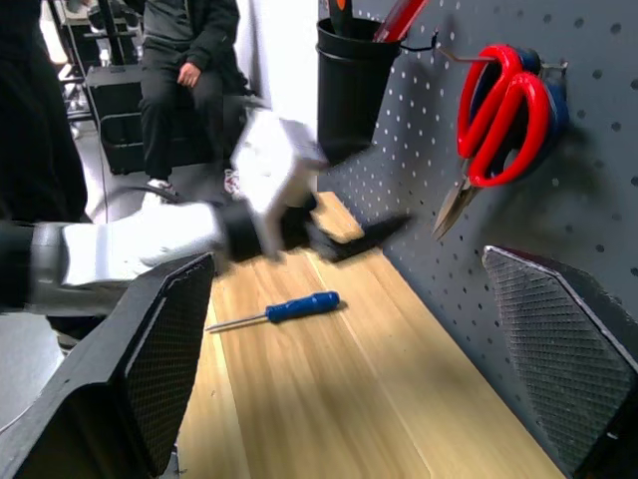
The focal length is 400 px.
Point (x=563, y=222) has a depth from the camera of 0.282 metres.
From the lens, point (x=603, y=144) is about 0.244 metres away.
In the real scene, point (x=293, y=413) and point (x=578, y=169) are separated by 0.302 metres, point to point.
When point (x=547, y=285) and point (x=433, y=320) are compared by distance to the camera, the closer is point (x=547, y=285).
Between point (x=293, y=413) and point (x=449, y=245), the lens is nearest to point (x=293, y=413).
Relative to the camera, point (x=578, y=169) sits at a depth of 0.262 metres.
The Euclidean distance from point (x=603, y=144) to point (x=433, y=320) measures 0.260 metres.
